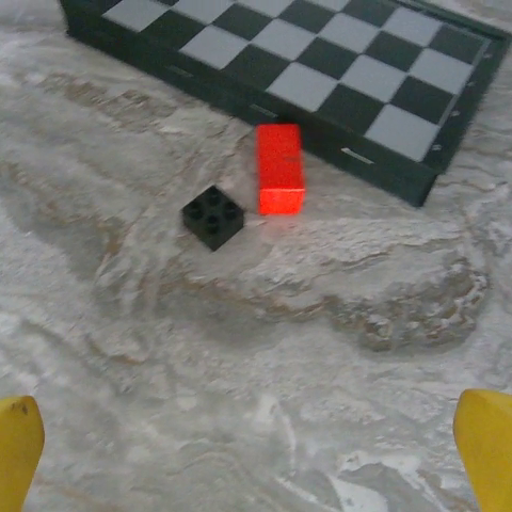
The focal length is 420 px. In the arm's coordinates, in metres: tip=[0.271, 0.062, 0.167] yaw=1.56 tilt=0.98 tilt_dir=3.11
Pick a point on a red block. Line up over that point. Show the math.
Red block: pixel (280, 166)
Going straight down, the gripper lands at: (241, 466)
Error right in the picture ≈ 0.028 m
Error up in the picture ≈ 0.180 m
Picture right, in the arm's axes = (cos(yaw), sin(yaw)) = (cos(1.56), sin(1.56)) = (0.011, 1.000)
Picture up, in the arm's axes = (-sin(yaw), cos(yaw)) = (-1.000, 0.011)
Move = error right × picture right + error up × picture up = 0.028 × (0.011, 1.000) + 0.180 × (-1.000, 0.011) = (-0.180, 0.030) m
New position = tip + move = (0.271, 0.062) + (-0.180, 0.030) = (0.091, 0.092) m
Length of the move = √((-0.180)² + 0.030²) = 0.182 m
Already lined up (within 0.02 m)? 0.182 ≥ 0.02, so no
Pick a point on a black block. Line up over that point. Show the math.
Black block: pixel (212, 217)
Going straight down, the gripper lands at: (241, 466)
Error right in the picture ≈ -0.017 m
Error up in the picture ≈ 0.147 m
Picture right, in the arm's axes = (cos(yaw), sin(yaw)) = (cos(1.56), sin(1.56)) = (0.011, 1.000)
Picture up, in the arm's axes = (-sin(yaw), cos(yaw)) = (-1.000, 0.011)
Move = error right × picture right + error up × picture up = -0.017 × (0.011, 1.000) + 0.147 × (-1.000, 0.011) = (-0.147, -0.015) m
New position = tip + move = (0.271, 0.062) + (-0.147, -0.015) = (0.124, 0.047) m
Length of the move = √((-0.147)² + (-0.015)²) = 0.148 m
Already lined up (within 0.02 m)? 0.148 ≥ 0.02, so no
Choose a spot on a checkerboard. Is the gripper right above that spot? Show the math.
Checkerboard: pixel (330, 75)
Going straight down, the gripper lands at: (241, 466)
Error right in the picture ≈ 0.070 m
Error up in the picture ≈ 0.261 m
Picture right, in the arm's axes = (cos(yaw), sin(yaw)) = (cos(1.56), sin(1.56)) = (0.011, 1.000)
Picture up, in the arm's axes = (-sin(yaw), cos(yaw)) = (-1.000, 0.011)
Move = error right × picture right + error up × picture up = 0.070 × (0.011, 1.000) + 0.261 × (-1.000, 0.011) = (-0.260, 0.073) m
New position = tip + move = (0.271, 0.062) + (-0.260, 0.073) = (0.011, 0.135) m
Length of the move = √((-0.260)² + 0.073²) = 0.270 m
Lined up (within 0.02 m)? 0.270 ≥ 0.02, so no
